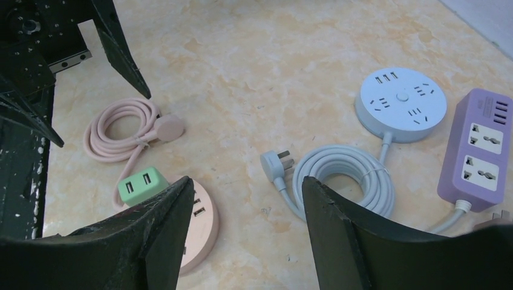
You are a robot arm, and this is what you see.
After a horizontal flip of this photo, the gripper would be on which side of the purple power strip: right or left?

Right.

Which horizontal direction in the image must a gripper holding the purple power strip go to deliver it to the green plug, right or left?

Left.

